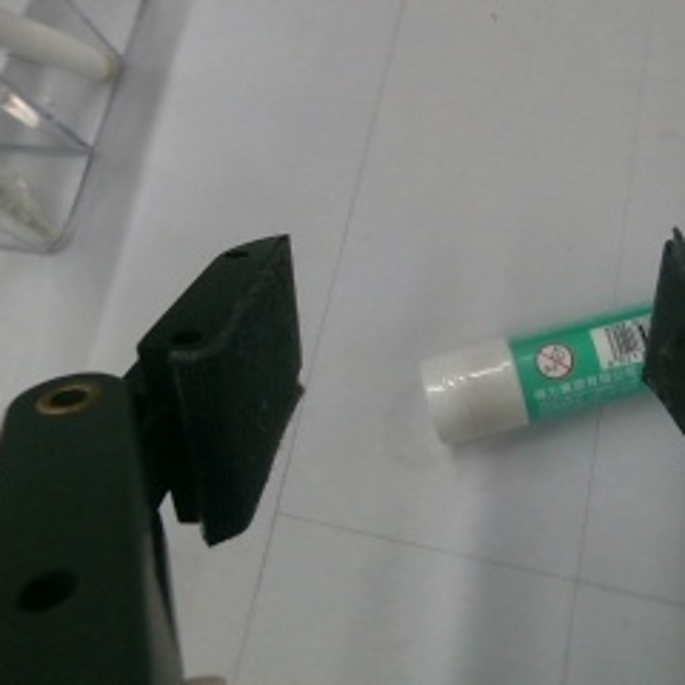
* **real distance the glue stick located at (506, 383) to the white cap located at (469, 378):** 1cm
